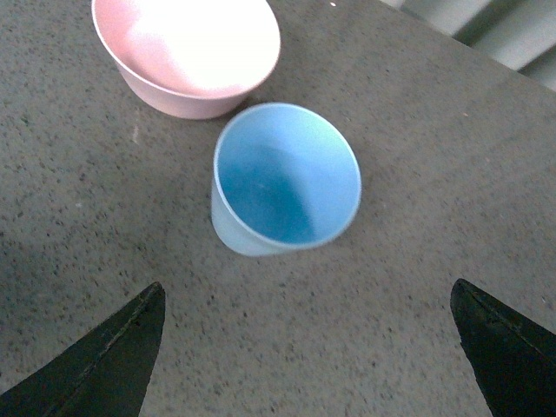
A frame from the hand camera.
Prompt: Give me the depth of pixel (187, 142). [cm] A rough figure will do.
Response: 25 centimetres

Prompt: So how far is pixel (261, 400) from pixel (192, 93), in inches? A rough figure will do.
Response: 8 inches

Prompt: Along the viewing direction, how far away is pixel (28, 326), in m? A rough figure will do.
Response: 0.18 metres

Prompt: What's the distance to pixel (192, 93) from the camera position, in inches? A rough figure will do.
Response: 10 inches

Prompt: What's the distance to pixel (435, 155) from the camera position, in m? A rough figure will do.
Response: 0.33 metres

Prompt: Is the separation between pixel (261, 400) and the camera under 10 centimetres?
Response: no

